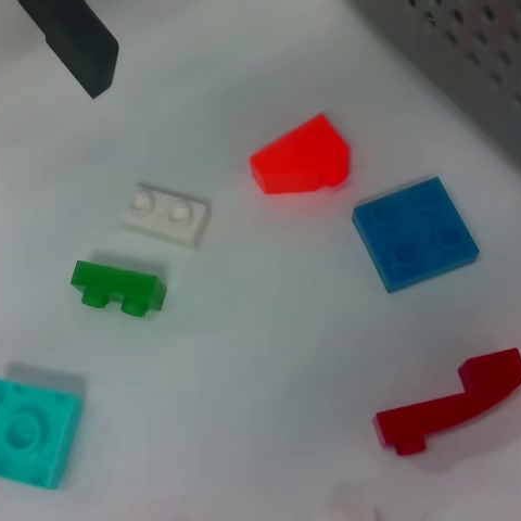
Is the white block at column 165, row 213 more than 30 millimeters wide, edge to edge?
no
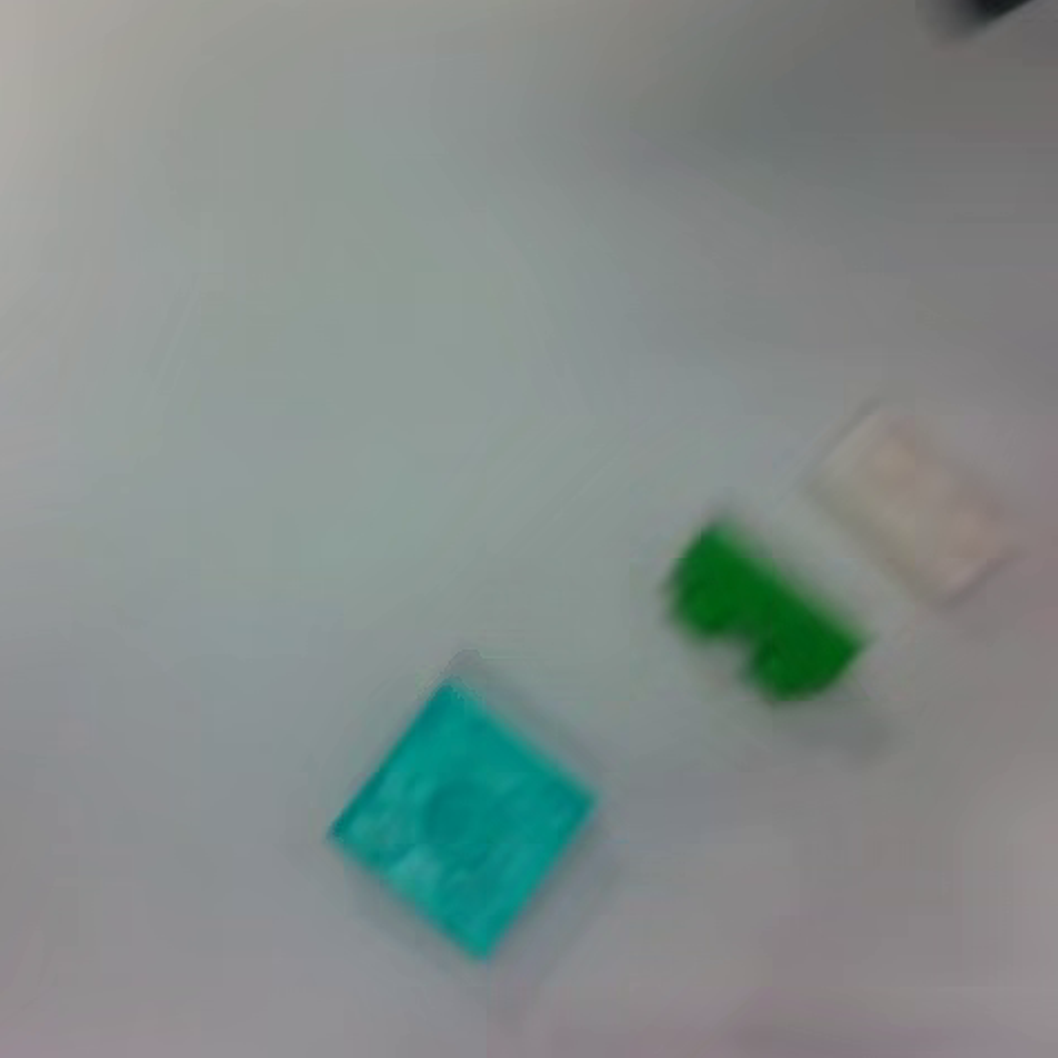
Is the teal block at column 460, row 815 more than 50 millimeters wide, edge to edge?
no
